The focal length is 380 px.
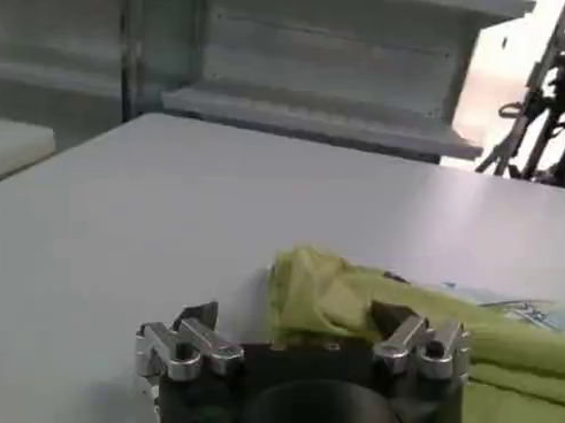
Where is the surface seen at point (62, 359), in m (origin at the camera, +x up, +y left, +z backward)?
(-0.071, 0.106, -0.178)

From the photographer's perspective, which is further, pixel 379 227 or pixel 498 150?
pixel 498 150

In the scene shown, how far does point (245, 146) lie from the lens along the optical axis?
20.83 inches

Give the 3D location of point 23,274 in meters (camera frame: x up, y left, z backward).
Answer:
(-0.038, 0.157, -0.225)

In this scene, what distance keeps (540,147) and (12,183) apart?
4.307 feet

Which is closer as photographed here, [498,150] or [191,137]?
[191,137]

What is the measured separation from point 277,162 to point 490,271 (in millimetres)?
273

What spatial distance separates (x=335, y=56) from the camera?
132.5 centimetres

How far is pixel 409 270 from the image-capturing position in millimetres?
303

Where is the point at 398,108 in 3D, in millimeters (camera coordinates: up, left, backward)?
(371, -419, -1383)

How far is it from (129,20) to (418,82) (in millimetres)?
950

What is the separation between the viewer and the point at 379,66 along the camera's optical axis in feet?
4.349

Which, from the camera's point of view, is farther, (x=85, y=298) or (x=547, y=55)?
(x=547, y=55)

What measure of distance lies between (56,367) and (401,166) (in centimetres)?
50.5

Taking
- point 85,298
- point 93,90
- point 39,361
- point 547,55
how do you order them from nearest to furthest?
point 39,361, point 85,298, point 547,55, point 93,90

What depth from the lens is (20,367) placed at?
6.68 inches

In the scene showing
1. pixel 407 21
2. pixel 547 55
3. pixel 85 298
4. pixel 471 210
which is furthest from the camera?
pixel 407 21

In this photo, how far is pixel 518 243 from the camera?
38.5 cm

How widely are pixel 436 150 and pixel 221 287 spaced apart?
3.163 ft

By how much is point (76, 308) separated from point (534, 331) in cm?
26.3

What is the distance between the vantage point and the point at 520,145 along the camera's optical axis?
126.0 centimetres

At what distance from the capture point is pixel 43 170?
358 mm

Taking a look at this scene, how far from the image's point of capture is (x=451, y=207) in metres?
0.444
